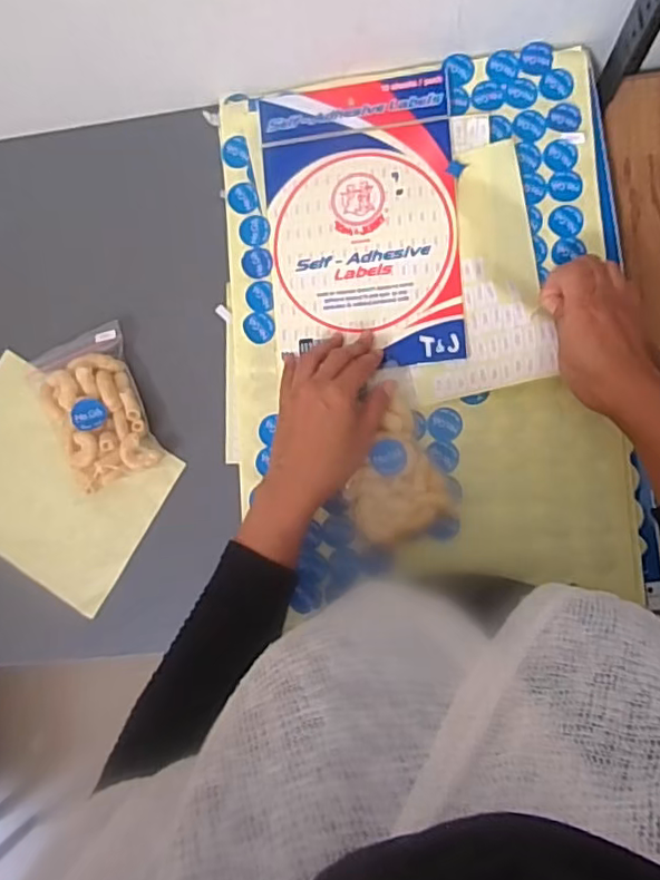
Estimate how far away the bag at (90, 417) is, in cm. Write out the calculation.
Edges: (69, 341), (127, 475)
Actual span ≈ 13.0 cm
Span in pixels = sqrt((127 - 69)^2 + (475 - 341)^2) = 146 px
Focal length ≈ 640 px
Depth = focal length * actual span / span in pixels = 640 * 13.0 / 146 = 57.0 cm
